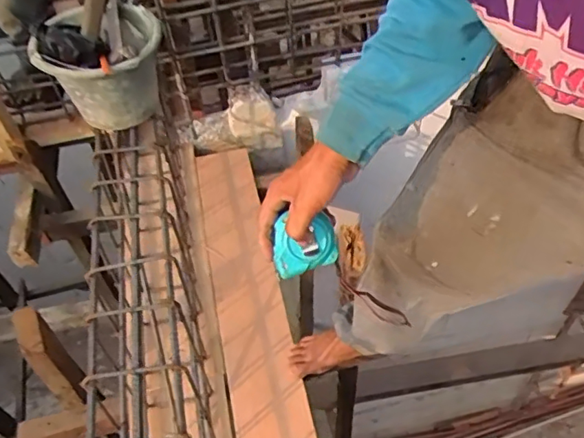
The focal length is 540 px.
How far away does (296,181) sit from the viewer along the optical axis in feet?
1.802

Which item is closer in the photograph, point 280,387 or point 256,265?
point 280,387

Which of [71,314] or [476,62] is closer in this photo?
[476,62]

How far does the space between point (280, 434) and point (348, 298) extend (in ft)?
0.994

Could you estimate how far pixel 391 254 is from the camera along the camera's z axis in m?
0.785

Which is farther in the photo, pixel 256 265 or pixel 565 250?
pixel 256 265

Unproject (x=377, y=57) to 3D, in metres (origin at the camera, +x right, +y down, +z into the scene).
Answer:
(0.080, -0.148, 0.514)

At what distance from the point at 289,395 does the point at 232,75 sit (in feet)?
3.269

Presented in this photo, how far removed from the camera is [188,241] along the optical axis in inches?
54.01

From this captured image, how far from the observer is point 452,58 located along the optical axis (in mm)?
506

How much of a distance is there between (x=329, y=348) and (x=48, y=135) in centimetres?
107.2

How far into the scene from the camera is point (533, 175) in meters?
0.614

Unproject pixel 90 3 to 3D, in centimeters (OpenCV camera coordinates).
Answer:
(-40.5, -42.9, 115.0)

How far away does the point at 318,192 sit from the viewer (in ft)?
1.785

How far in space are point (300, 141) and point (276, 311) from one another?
50.4 cm

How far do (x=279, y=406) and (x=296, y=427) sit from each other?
57 millimetres

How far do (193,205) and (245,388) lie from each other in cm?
58.0

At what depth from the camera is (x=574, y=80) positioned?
35.2 cm

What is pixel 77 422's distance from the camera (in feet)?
3.654

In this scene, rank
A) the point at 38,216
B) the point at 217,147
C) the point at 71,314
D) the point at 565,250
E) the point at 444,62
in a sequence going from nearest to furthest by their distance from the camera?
the point at 444,62 < the point at 565,250 < the point at 38,216 < the point at 217,147 < the point at 71,314

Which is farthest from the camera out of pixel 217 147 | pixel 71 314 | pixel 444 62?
pixel 71 314

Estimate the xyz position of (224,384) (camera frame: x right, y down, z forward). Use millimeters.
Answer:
(-142, 350, 1113)

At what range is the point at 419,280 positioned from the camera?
2.697 feet
